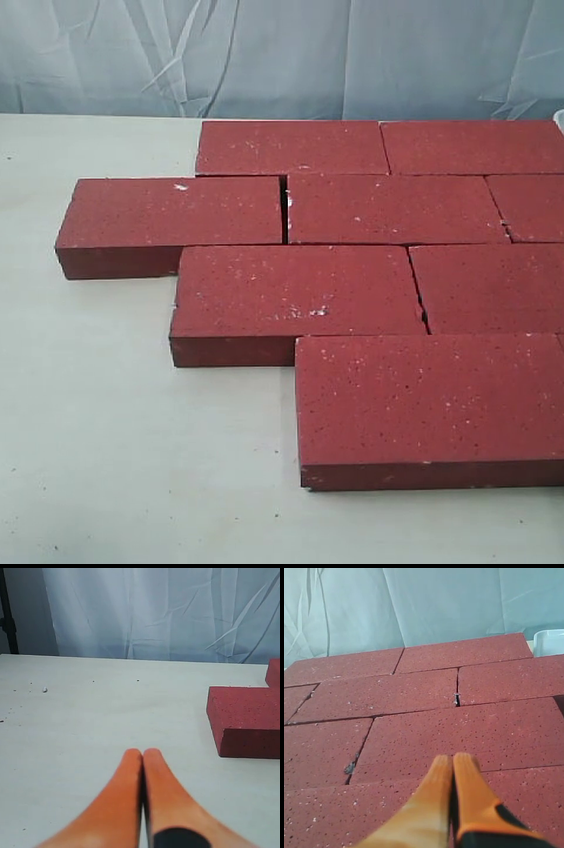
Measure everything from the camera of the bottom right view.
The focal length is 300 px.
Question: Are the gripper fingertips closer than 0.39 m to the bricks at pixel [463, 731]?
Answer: Yep

